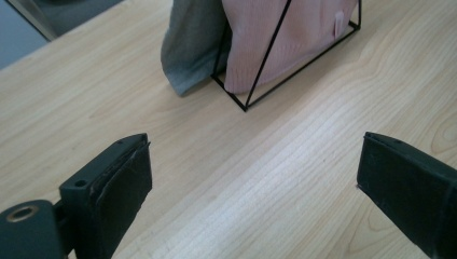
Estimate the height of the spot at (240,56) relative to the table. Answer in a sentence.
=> Its height is 6.6 cm.
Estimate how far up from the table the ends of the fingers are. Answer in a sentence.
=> The drop is 12.5 cm.
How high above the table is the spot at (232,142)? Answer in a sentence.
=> It's 0.0 cm up.
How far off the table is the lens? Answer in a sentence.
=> The camera is at 23.0 cm.
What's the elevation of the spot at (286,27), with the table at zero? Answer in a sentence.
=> It's 7.5 cm up.
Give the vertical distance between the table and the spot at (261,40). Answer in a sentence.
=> Its height is 8.1 cm.
